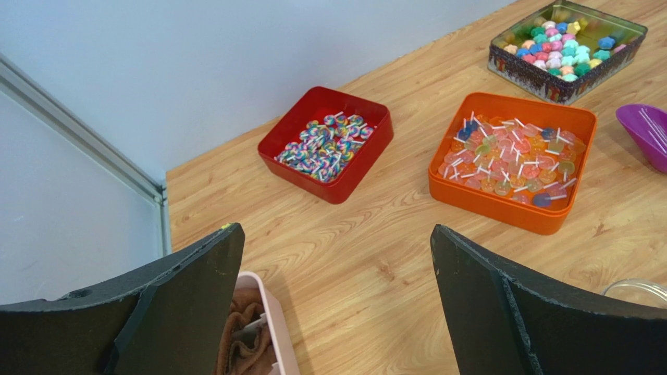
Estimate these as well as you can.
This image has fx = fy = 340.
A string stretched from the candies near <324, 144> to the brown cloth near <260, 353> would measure 0.369 meters.
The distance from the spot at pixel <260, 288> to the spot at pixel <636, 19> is 0.806 meters.
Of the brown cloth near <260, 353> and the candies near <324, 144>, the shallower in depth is the brown cloth.
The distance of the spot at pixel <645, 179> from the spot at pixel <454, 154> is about 0.252 meters.
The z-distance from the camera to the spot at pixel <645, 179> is 0.457 meters.
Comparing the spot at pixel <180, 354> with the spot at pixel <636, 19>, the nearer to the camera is the spot at pixel <180, 354>.
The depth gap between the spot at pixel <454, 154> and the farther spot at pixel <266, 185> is 0.083 meters.
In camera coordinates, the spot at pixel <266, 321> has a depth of 0.410 meters.
